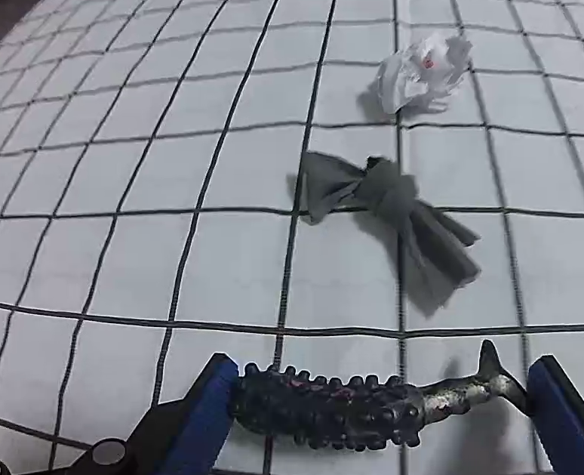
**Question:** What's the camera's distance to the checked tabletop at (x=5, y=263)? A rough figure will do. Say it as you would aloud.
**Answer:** one hundred eighty-three millimetres

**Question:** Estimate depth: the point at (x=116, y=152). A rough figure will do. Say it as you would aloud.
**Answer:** two hundred eleven millimetres

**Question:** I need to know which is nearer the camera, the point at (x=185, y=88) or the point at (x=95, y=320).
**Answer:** the point at (x=95, y=320)

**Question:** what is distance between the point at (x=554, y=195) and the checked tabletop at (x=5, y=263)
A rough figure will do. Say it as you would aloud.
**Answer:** two hundred thirty-six millimetres

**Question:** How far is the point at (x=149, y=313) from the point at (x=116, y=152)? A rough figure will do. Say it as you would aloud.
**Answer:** ninety-three millimetres

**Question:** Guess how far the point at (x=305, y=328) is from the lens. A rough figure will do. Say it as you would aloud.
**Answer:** one hundred forty-four millimetres

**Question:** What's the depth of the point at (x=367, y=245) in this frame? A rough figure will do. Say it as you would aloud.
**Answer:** one hundred fifty-seven millimetres

